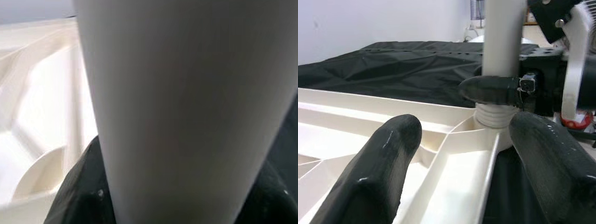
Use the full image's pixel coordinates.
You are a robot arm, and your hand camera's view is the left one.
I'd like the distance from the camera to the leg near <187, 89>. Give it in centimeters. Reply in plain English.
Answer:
Its depth is about 4.6 cm.
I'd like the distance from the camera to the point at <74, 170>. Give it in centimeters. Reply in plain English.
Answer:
Its depth is about 6.6 cm.
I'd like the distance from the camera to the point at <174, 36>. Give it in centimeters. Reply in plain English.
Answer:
Its depth is about 4.2 cm.
